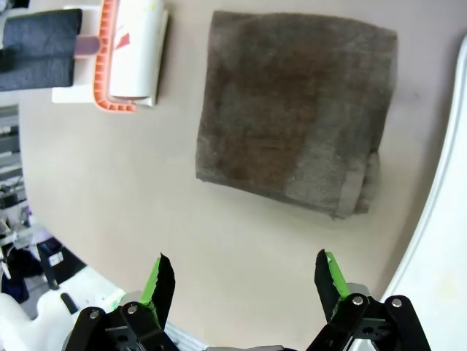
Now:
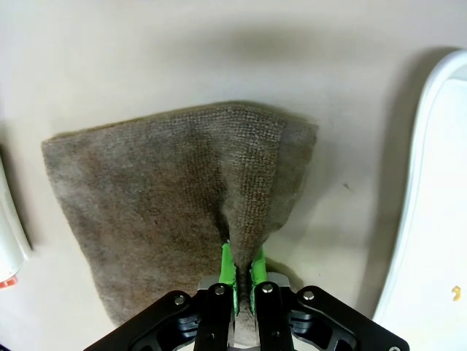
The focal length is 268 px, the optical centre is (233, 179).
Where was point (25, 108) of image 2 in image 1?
out of view
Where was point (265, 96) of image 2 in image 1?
[372, 23]
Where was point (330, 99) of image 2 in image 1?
[410, 35]
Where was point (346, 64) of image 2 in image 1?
[422, 19]
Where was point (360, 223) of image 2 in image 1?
[421, 128]
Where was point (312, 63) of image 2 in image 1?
[402, 13]
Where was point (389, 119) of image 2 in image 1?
[447, 60]
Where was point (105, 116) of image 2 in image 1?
[267, 10]
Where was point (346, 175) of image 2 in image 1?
[416, 87]
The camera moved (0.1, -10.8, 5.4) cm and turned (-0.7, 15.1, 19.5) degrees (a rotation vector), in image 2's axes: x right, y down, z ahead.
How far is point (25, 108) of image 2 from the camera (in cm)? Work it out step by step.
Same point in image 1: out of view, so can't triangulate
Estimated depth ≈ 14.5 cm
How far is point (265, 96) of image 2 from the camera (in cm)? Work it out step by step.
Same point in image 1: (372, 23)
Lens distortion: too large to triangulate
Estimated depth ≈ 13.0 cm
